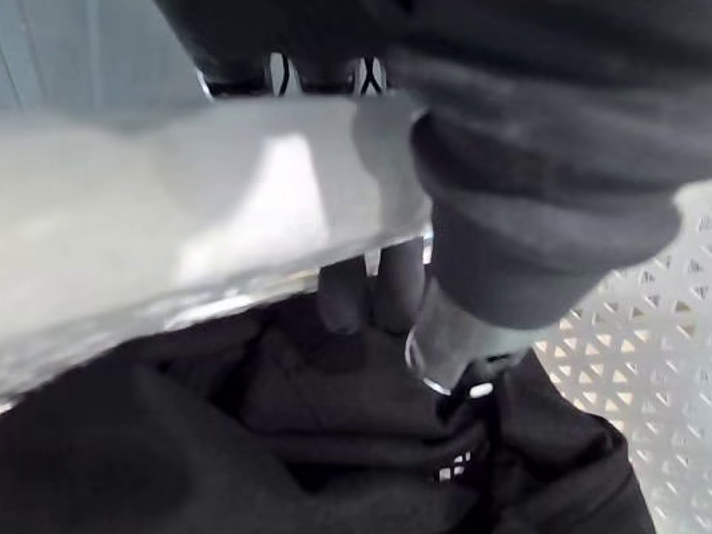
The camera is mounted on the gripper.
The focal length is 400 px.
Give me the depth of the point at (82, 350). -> 7.9 cm.
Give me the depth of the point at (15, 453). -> 12.8 cm.
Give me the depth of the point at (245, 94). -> 9.8 cm.
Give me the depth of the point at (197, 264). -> 6.8 cm.
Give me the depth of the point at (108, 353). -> 13.1 cm.
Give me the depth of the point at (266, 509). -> 12.4 cm.
